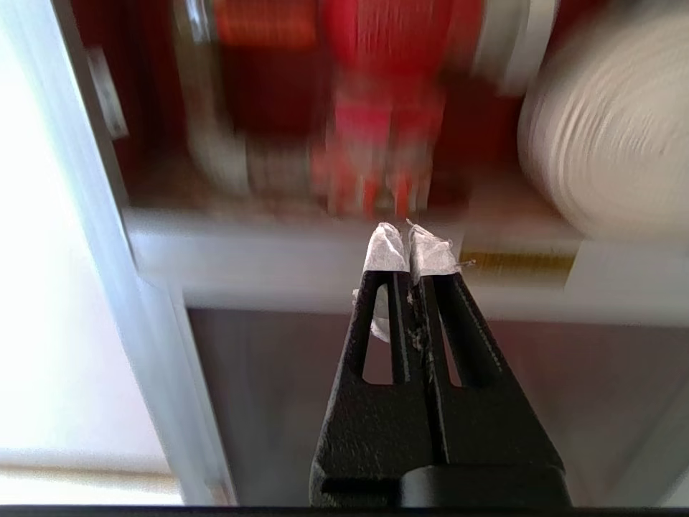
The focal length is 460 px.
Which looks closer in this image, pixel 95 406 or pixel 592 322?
pixel 592 322

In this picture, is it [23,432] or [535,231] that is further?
[23,432]

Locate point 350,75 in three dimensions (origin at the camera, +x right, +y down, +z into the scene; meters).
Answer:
(0.004, -0.130, 0.331)

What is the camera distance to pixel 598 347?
407 millimetres

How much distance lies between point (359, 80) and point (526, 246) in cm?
17.4

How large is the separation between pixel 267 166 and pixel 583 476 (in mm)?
516

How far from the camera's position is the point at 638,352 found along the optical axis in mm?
406

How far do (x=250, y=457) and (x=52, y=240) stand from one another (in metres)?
0.39

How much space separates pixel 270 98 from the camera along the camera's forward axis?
0.42 metres

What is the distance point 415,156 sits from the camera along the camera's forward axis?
36.7 cm

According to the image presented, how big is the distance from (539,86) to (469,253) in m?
0.14

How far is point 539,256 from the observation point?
1.149ft

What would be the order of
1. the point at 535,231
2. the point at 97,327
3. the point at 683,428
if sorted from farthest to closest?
the point at 97,327 > the point at 683,428 > the point at 535,231

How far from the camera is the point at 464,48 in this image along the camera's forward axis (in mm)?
318

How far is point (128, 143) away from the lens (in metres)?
0.37

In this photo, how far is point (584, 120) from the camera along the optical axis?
32.2 centimetres

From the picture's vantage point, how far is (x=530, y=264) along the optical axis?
35.4 cm

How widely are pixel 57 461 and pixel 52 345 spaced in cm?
39.6

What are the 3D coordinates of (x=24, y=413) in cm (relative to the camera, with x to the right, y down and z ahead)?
(-60.5, 29.2, 90.4)

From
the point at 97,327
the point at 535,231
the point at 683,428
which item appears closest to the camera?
the point at 535,231

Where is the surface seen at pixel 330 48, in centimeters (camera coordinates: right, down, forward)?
(-1.0, -14.4, 32.2)

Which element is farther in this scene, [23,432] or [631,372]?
[23,432]

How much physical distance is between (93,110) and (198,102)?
82 millimetres
